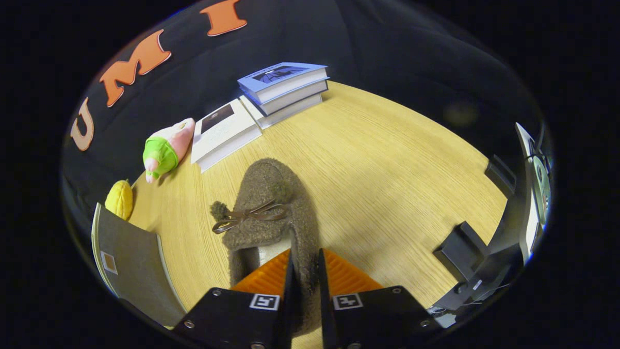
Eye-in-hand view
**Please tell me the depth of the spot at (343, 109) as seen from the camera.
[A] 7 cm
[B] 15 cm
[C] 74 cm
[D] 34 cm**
D

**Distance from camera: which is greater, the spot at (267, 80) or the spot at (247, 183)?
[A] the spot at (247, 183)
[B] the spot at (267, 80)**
B

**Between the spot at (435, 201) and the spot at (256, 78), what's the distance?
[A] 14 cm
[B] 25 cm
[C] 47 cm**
C

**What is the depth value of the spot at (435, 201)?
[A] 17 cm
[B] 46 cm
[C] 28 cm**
A

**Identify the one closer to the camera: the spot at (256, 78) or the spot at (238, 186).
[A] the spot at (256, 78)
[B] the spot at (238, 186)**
B

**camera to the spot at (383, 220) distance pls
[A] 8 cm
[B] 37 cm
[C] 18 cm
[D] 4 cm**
C

